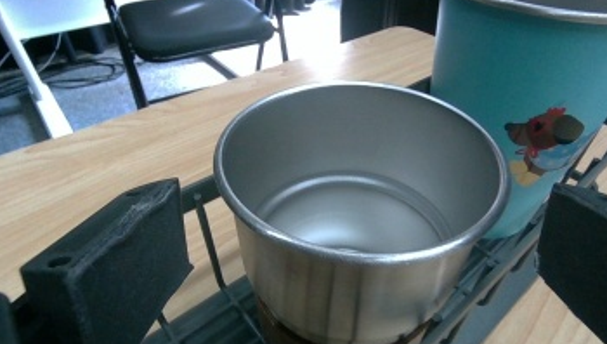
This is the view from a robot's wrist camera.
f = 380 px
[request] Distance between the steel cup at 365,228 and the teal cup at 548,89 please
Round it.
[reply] approximately 8 centimetres
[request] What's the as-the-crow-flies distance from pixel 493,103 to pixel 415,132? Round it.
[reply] approximately 3 centimetres
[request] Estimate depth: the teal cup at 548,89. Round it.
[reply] approximately 12 centimetres
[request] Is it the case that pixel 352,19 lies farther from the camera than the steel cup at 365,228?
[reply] yes
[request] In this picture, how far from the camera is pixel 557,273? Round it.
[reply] approximately 8 centimetres
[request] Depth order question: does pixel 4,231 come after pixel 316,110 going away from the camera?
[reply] yes
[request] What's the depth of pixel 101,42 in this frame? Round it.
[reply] approximately 186 centimetres
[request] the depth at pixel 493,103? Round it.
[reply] approximately 13 centimetres
